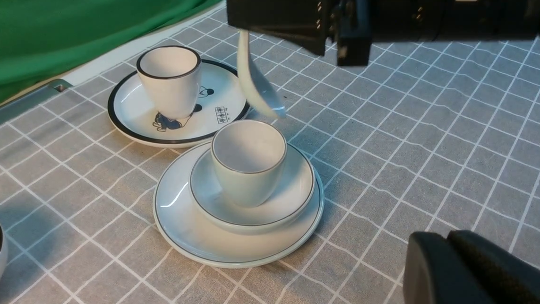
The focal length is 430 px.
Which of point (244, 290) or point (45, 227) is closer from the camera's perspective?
point (244, 290)

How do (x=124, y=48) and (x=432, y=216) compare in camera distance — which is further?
(x=124, y=48)

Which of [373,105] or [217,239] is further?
[373,105]

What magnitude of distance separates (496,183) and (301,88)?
28.9cm

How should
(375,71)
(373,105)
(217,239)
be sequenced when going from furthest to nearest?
(375,71) → (373,105) → (217,239)

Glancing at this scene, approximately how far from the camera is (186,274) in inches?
16.18

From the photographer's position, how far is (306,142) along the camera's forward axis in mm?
549

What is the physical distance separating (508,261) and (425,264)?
0.056ft

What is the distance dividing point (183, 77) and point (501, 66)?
19.97 inches

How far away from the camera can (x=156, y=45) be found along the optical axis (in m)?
0.722

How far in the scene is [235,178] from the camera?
39.5 centimetres

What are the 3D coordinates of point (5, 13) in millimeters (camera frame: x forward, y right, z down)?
(564, -346, -180)

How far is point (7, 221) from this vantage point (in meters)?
0.454

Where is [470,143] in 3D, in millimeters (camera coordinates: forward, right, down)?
(550, 259, -10)

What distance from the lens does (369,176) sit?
0.507 metres

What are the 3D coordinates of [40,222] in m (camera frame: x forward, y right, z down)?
(0.453, -0.240, 0.075)

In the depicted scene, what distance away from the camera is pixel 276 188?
1.564ft

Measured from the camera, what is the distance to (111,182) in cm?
49.5

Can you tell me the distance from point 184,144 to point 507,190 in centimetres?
38.1

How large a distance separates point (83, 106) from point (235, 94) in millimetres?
209

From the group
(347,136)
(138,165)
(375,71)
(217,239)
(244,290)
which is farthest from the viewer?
(375,71)

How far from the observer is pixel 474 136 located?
561 millimetres

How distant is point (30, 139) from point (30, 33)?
0.160 m
